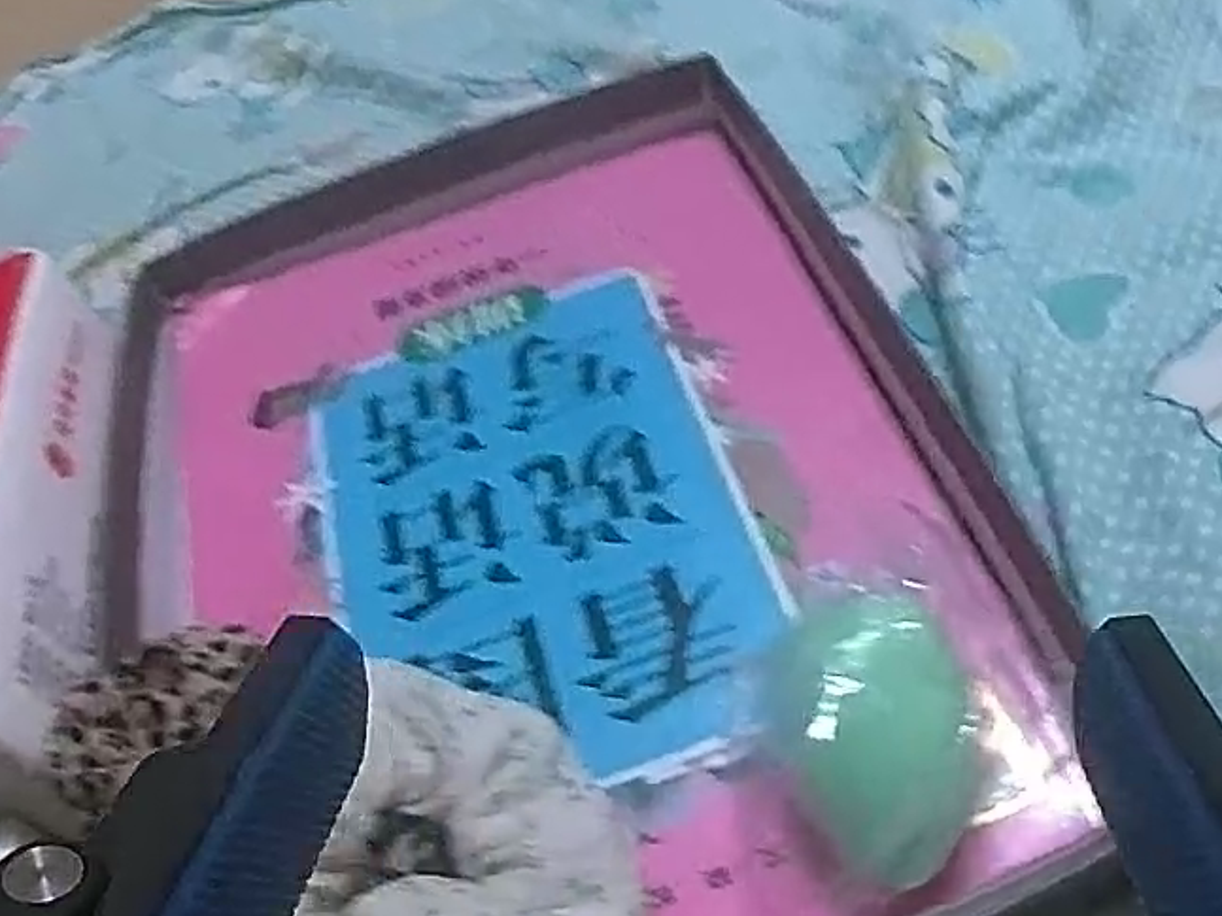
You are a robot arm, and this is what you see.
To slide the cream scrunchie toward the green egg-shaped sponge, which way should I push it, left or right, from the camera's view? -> Right
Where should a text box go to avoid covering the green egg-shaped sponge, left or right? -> Left
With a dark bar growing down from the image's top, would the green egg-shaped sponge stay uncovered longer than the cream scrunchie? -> No
